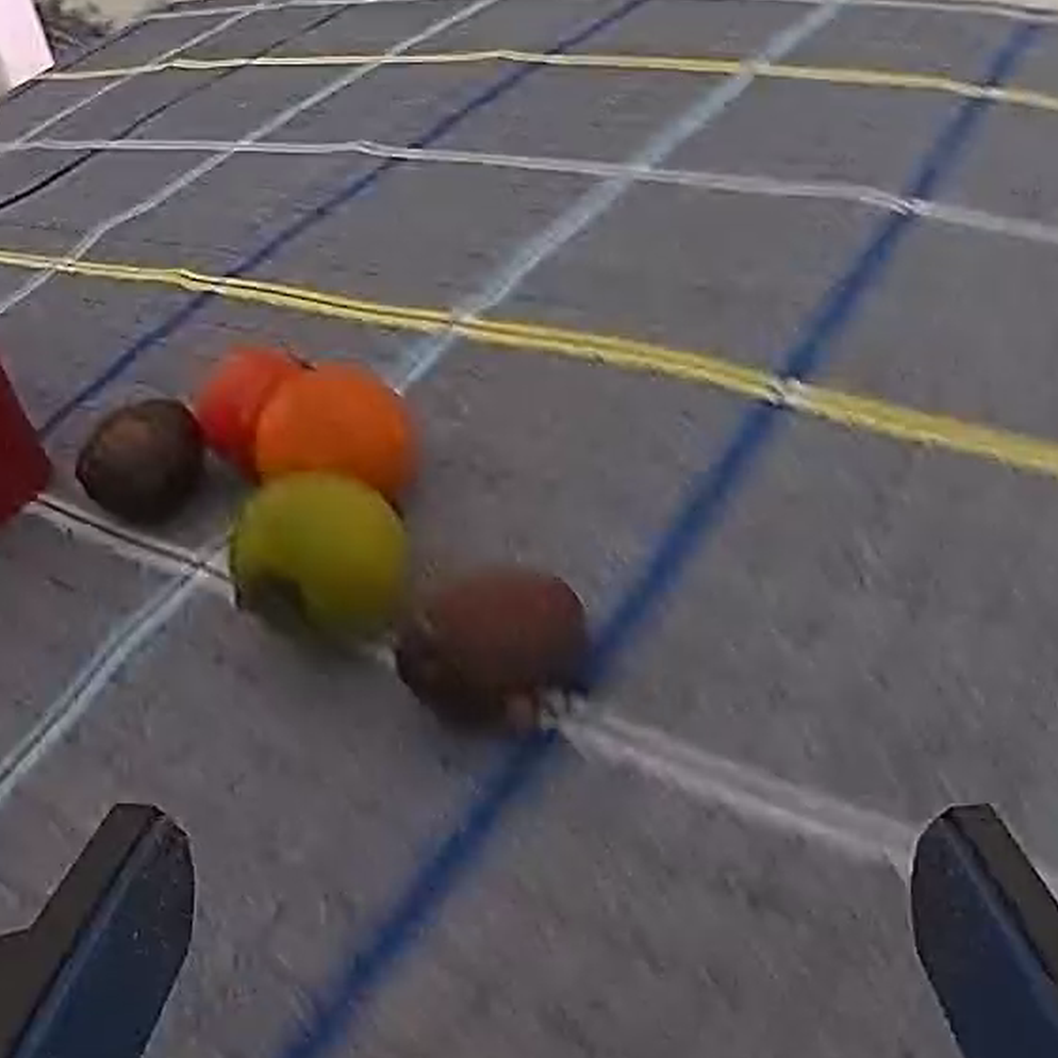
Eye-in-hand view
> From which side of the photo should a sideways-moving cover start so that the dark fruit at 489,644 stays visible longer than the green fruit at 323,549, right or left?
Left.
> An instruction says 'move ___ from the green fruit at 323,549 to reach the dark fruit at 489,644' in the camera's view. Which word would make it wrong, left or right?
Left.
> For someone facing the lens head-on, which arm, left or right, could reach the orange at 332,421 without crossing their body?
Right.
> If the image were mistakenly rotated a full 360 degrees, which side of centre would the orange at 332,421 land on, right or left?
Left.
